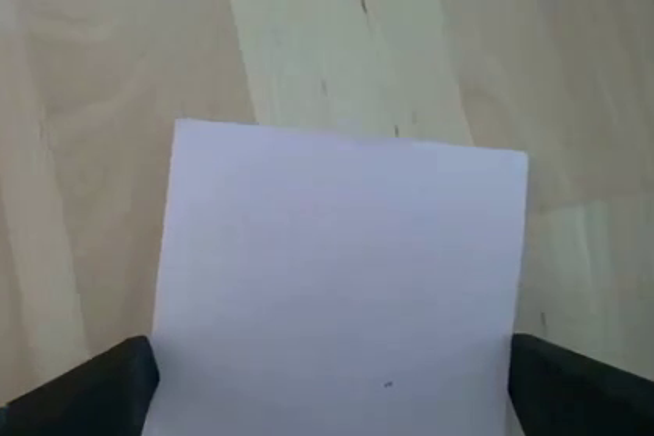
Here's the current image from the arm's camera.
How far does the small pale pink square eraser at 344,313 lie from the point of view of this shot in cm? About 10.3 centimeters
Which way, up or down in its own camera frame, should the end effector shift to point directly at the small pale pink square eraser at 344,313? Up
